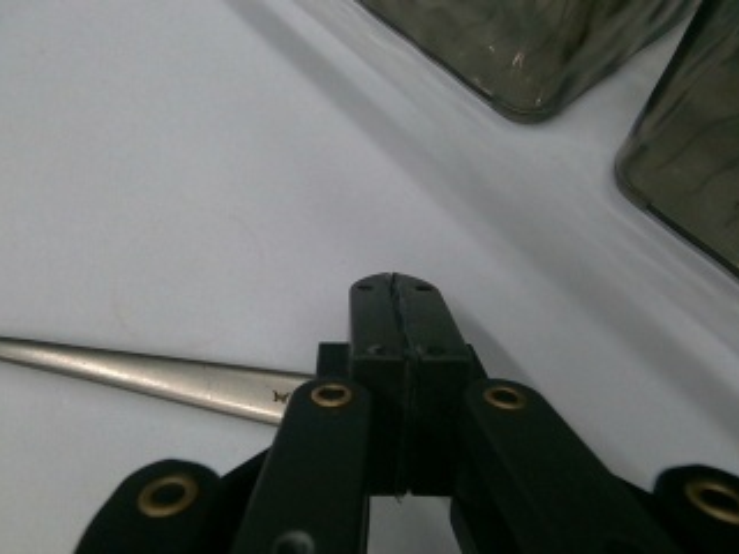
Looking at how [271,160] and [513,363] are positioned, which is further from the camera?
[271,160]

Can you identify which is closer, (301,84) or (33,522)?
(33,522)

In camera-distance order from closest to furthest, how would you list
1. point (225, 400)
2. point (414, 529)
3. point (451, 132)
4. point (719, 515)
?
point (719, 515) < point (414, 529) < point (225, 400) < point (451, 132)

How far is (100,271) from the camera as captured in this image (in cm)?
12.4

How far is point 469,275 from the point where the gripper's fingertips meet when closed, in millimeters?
23

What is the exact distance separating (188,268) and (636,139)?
0.107 metres

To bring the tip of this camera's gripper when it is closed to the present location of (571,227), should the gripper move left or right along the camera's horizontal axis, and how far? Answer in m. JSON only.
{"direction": "right", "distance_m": 0.046}

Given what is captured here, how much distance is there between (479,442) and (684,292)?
0.248 feet

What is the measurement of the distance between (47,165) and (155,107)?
1.41 inches

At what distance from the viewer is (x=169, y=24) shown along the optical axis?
0.535ft

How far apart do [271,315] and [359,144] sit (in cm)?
5.3

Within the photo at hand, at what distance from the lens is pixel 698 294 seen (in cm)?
11.2

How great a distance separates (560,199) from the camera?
0.124 metres

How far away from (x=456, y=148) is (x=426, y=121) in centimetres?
1.2

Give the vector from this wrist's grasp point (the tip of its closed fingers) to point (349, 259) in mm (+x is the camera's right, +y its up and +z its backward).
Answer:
(-7, 11, -8)

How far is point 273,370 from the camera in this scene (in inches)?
4.33

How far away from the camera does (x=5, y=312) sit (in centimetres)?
12.1

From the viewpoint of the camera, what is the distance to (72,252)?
0.127 m

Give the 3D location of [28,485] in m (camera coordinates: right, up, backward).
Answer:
(-0.073, -0.045, -0.103)

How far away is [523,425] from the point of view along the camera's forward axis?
64 mm

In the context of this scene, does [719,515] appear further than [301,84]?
No

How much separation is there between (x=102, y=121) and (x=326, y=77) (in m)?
0.069

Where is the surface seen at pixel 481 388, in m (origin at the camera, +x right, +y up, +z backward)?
(0.016, -0.016, -0.072)

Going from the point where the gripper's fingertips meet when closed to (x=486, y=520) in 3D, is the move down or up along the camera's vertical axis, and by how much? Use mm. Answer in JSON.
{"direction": "down", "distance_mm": 24}

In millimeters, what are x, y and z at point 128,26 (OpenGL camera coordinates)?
(-82, 85, -165)

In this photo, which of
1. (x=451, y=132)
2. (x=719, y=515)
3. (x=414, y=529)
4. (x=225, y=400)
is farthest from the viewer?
(x=451, y=132)

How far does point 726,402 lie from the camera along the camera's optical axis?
0.102 meters
